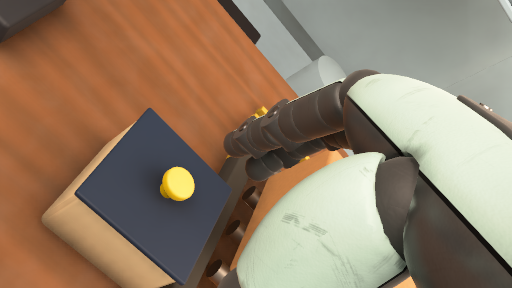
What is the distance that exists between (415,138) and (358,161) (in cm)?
1.1

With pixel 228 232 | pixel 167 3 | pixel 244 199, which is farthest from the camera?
pixel 167 3

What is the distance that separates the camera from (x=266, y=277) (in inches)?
3.31

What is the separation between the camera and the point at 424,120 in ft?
0.273

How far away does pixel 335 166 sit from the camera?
0.084 meters

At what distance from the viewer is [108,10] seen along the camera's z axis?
2.192 feet

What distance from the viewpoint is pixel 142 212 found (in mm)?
458

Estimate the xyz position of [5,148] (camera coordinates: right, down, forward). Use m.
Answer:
(-0.269, 0.005, 0.484)

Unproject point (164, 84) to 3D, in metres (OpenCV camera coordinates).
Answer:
(-0.140, -0.091, 0.691)

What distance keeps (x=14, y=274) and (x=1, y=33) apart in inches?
10.29

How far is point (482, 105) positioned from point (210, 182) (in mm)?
466

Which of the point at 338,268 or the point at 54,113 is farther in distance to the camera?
the point at 54,113

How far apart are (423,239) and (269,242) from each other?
2.9 cm

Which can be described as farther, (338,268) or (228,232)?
(228,232)

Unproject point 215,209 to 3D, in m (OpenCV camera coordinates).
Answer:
(-0.048, 0.077, 0.531)

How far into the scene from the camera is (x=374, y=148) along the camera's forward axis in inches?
3.57

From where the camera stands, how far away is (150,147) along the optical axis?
0.498 meters

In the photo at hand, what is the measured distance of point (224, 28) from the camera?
865 millimetres

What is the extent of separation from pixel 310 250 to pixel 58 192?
0.487 metres

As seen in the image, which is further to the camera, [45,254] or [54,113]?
[54,113]

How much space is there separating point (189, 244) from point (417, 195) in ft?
1.428

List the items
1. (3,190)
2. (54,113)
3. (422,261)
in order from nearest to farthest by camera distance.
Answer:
(422,261) → (3,190) → (54,113)

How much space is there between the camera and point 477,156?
0.227 ft
